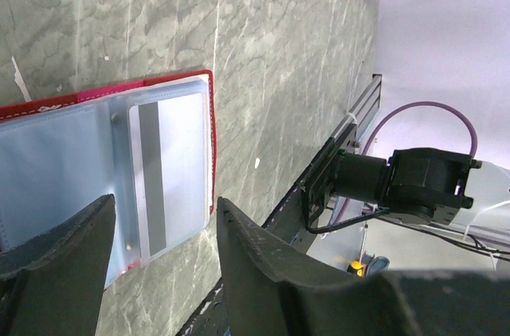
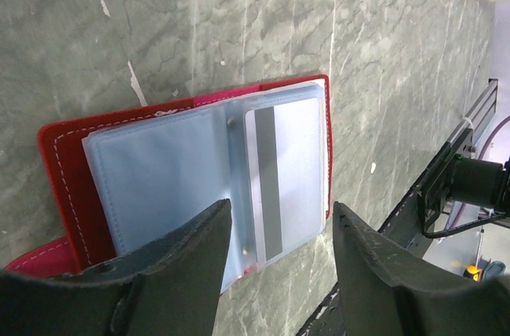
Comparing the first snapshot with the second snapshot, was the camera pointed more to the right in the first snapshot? yes
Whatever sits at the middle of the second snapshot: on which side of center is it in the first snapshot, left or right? left
